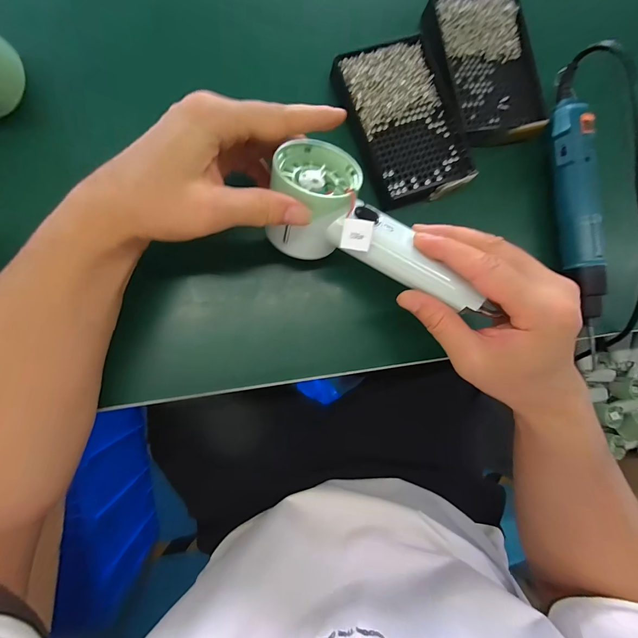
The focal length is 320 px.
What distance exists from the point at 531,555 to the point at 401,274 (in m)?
0.240

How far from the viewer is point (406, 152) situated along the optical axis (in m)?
0.286

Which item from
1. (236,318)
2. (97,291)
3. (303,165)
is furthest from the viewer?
(236,318)

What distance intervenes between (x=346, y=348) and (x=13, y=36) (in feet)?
1.347

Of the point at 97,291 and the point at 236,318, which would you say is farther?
the point at 236,318

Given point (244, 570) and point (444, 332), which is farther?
point (244, 570)

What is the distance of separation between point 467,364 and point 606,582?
7.72 inches

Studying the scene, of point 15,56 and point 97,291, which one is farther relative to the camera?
point 15,56

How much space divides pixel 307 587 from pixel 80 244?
29.3cm

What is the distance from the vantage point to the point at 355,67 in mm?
273

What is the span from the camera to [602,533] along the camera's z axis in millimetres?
235

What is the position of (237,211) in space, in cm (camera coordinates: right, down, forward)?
(-4.8, -6.4, 18.7)

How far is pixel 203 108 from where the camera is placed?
0.176 meters

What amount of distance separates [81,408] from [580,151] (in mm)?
461

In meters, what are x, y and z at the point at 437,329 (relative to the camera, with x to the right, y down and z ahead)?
(0.082, 0.007, 0.219)

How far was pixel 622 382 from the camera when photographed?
0.925 meters

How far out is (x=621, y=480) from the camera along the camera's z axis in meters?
0.252

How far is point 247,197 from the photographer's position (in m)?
0.187

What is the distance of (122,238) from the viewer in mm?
186

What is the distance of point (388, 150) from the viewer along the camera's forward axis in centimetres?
28.2

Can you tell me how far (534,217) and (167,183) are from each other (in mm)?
340

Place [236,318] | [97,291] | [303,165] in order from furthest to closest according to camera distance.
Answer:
[236,318] > [303,165] > [97,291]

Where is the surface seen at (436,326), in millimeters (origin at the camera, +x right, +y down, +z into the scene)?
(82, 5, 219)
